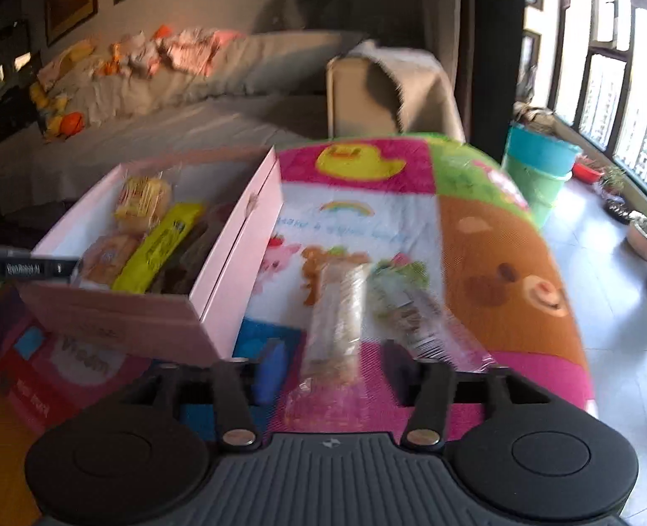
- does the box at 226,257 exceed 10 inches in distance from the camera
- no
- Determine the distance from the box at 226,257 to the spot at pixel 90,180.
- 42.8 inches
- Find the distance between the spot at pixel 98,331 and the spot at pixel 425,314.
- 9.1 inches
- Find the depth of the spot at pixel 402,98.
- 21.4 inches
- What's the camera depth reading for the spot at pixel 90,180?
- 34.5 inches
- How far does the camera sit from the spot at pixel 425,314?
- 7.9 inches
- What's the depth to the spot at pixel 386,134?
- 25.0 inches
